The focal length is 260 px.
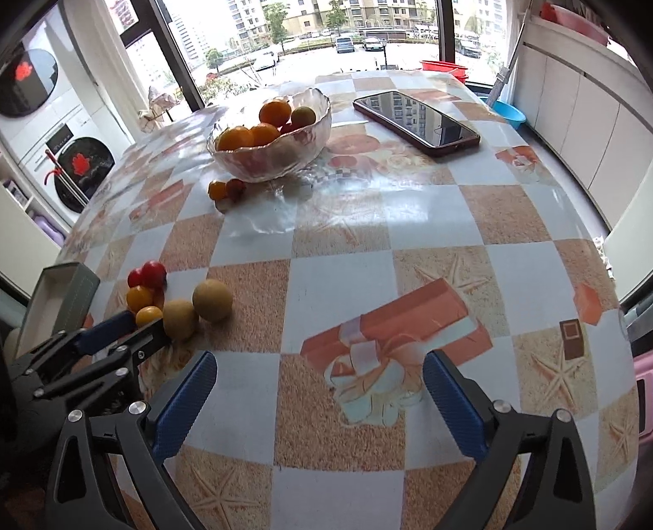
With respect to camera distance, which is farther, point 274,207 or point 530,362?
point 274,207

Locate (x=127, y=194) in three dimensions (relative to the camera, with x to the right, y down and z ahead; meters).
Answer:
(-0.316, -0.120, 0.310)

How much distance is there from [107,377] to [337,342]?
0.122 metres

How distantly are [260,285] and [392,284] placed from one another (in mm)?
84

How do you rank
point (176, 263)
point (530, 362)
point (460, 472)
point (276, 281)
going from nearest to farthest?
point (460, 472)
point (530, 362)
point (276, 281)
point (176, 263)

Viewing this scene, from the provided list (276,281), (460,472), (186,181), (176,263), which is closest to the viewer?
(460,472)

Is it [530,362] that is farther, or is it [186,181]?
[186,181]

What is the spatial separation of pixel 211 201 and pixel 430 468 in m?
0.272

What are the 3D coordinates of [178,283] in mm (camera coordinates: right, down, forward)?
(-117, 13, 180)

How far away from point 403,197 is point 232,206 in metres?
0.147

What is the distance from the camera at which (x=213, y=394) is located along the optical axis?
0.127 meters

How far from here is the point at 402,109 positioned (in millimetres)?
257

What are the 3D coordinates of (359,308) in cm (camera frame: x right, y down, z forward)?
(1.9, 2.5, 14.3)

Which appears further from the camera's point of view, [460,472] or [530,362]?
[530,362]

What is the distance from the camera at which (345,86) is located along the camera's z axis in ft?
1.161

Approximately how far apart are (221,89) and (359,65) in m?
1.228

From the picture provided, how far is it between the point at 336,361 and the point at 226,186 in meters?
0.177

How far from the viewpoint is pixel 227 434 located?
11.2cm

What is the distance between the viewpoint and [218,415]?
119 millimetres

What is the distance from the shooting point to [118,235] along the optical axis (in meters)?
0.248

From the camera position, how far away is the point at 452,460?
0.087 metres

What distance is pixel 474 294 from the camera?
0.438 ft

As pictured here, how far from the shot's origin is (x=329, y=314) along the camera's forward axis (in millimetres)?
144
